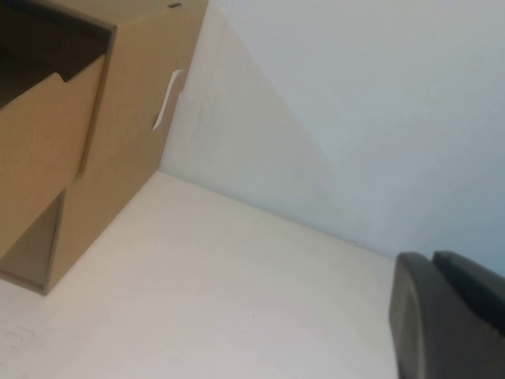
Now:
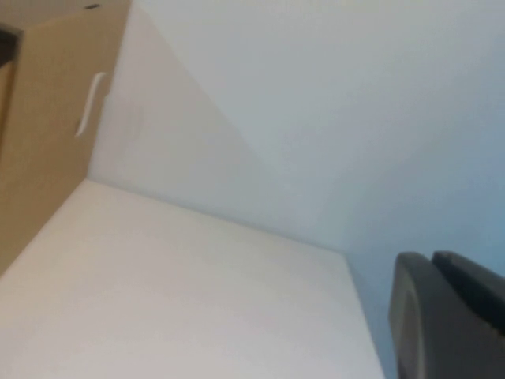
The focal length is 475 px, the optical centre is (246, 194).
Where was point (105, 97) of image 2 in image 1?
[180, 93]
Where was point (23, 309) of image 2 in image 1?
[98, 290]
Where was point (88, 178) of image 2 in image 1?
[160, 169]
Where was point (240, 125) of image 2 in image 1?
[309, 124]
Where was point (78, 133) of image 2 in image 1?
[154, 127]
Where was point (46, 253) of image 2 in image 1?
[121, 239]
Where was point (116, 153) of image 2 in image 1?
[187, 148]
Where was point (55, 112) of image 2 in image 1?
[137, 106]
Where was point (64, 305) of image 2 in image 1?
[135, 289]
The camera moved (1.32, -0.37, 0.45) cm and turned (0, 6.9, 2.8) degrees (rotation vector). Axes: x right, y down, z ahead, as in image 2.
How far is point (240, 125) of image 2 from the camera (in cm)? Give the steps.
In image 1: (309, 124)
Lens distortion: small
With the camera's turn undone = (309, 124) rotated by (0, -6.9, -2.8) degrees = (248, 123)
Shift in x = 248 - 240 = 8 px, too small to triangulate
Depth ≈ 75.6 cm
